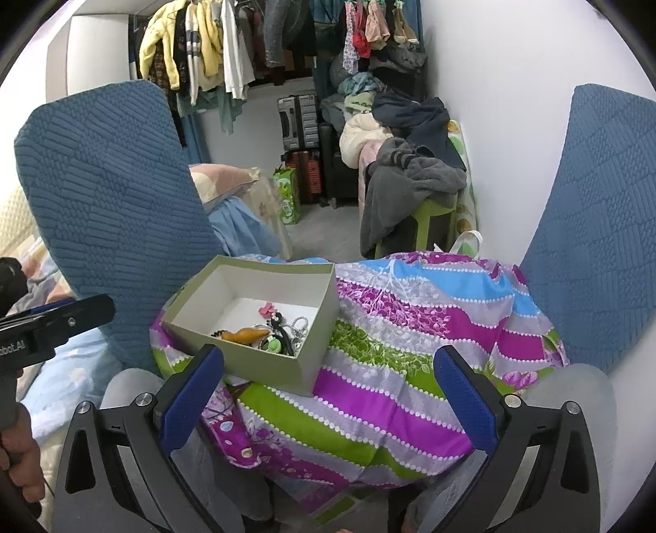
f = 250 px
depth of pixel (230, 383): 34.4 centimeters.
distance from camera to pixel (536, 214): 45.2 centimeters.
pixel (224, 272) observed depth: 47.5 centimeters.
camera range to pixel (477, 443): 6.1 centimeters.
